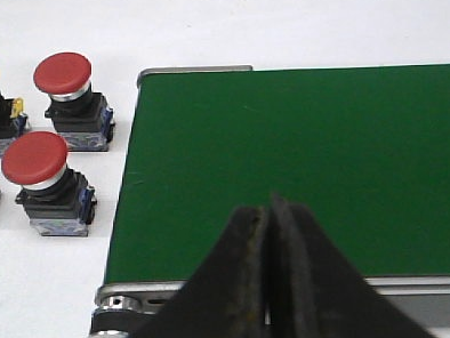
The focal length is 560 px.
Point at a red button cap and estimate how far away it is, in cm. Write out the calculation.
Pixel: (61, 74)
Edges: (34, 73), (90, 73)
Size in pixels = 90 - 34 = 56 px
Real size ≈ 3.7 cm
Distance = focal length · real size / size in pixels = 560 · 3.7 / 56 = 37.0 cm
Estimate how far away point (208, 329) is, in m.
0.070
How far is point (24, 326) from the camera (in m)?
0.343
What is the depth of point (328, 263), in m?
0.088
